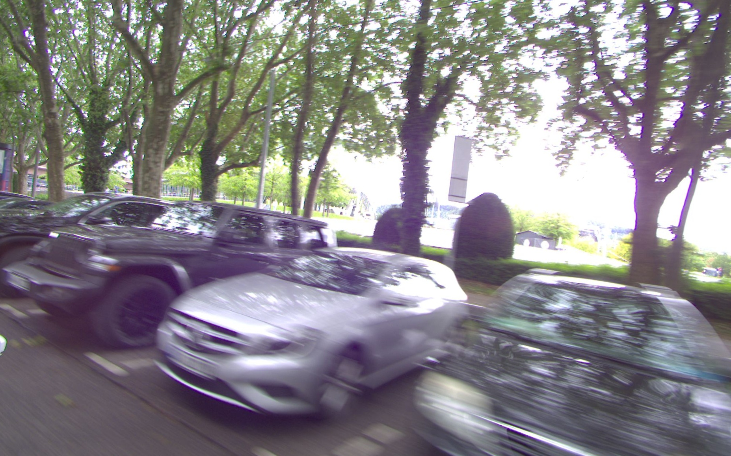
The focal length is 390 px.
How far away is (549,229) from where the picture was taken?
201 ft

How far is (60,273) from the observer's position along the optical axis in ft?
14.2

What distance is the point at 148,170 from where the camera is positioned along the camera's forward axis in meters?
12.9

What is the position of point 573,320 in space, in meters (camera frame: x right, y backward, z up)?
(2.48, -4.56, -1.06)

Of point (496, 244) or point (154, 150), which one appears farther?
point (496, 244)

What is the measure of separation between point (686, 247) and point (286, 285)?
18.0 ft

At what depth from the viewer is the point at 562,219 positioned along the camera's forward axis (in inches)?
2495

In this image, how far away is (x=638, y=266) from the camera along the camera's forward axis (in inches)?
441

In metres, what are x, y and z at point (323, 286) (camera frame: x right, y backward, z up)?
(-0.42, -3.98, -0.58)

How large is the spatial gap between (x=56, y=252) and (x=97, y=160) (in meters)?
30.9

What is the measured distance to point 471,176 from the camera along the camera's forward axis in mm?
7604

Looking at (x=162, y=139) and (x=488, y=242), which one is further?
(x=488, y=242)

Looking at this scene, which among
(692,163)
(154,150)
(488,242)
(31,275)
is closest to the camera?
(31,275)

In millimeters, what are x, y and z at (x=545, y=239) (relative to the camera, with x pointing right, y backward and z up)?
(28701, -61396, -1774)

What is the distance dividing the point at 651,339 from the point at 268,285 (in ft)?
11.6

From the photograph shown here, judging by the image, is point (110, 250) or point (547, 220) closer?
point (110, 250)

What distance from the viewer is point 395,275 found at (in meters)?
4.25

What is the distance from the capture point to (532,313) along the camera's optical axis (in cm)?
459

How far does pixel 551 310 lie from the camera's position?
151 inches

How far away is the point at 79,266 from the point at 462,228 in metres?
13.8

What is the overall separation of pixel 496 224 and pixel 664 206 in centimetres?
540

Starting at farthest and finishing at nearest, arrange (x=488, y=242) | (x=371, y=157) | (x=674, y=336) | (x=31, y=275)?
1. (x=371, y=157)
2. (x=488, y=242)
3. (x=31, y=275)
4. (x=674, y=336)

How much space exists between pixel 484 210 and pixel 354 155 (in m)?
11.8
